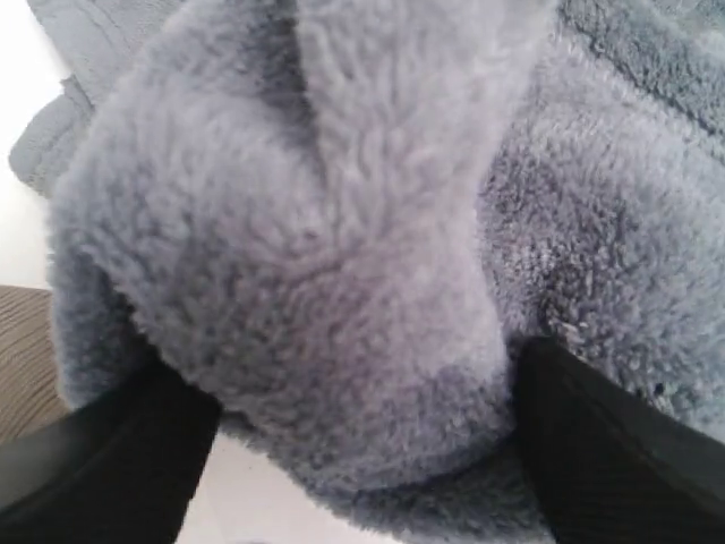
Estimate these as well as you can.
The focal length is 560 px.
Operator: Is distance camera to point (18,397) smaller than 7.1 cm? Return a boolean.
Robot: False
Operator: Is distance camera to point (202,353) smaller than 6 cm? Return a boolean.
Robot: False
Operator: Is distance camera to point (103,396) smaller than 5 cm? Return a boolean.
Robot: False
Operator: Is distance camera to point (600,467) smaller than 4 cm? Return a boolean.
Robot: False
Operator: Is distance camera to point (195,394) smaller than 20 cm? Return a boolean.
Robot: True
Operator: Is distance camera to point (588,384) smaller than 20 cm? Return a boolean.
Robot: True
